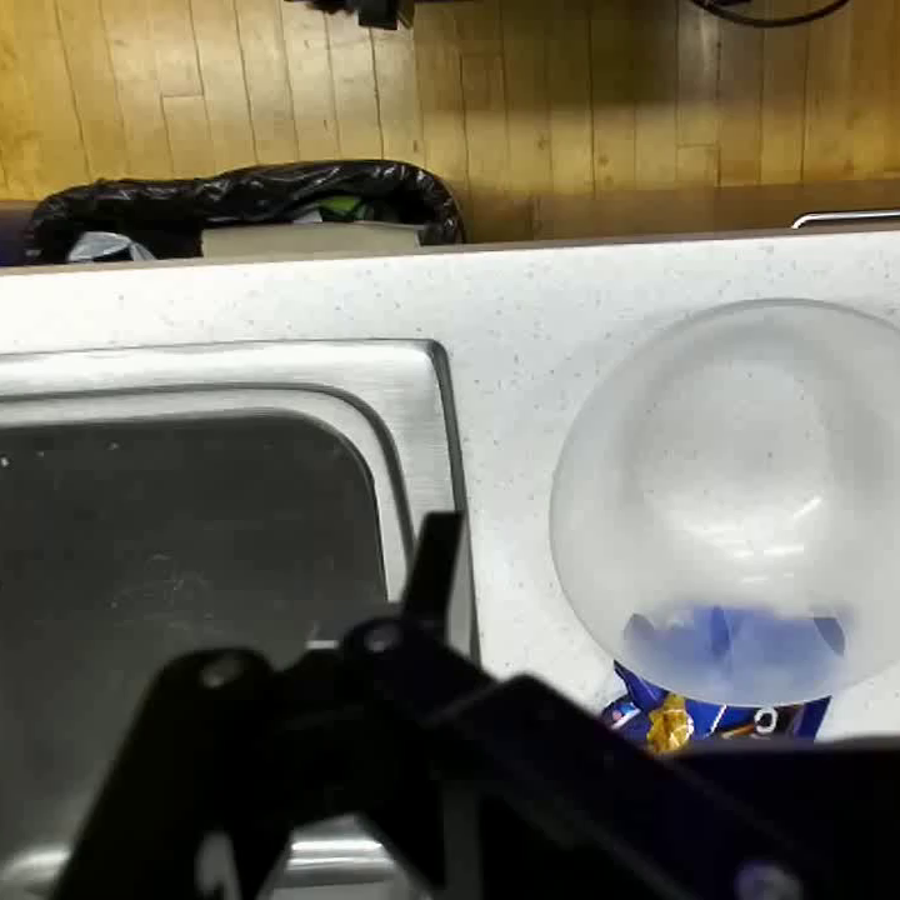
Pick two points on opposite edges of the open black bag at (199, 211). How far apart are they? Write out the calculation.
Physical size ~ 37.1 cm
Edge pixels: (29, 220), (455, 198)
Size in pixels = sqrt((455 - 29)**2 + (220 - 198)**2) = 427 px
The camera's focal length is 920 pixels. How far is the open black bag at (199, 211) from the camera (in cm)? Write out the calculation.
Depth = focal length * physical size / size in pixels = 920 * 37.1 / 427 = 79.9 cm
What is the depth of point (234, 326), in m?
0.458
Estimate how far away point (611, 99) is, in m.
1.231
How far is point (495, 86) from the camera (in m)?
1.221
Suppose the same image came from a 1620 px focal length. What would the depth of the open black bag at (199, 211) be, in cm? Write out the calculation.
Depth = focal length * physical size / size in pixels = 1620 * 37.1 / 427 = 140.8 cm
